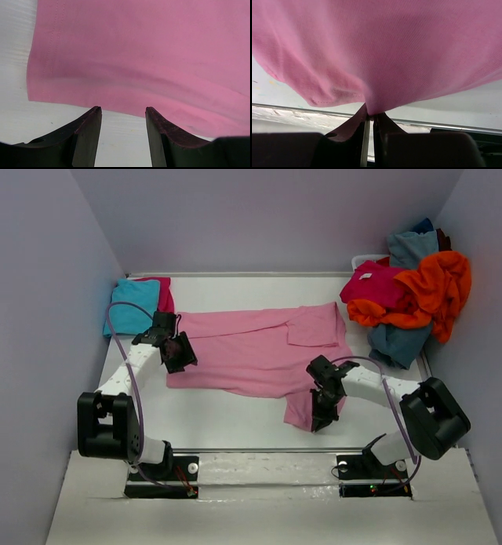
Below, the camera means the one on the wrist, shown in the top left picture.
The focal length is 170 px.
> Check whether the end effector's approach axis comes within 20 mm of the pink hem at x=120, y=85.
nope
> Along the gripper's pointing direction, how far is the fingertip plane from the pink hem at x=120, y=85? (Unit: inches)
2.4 in
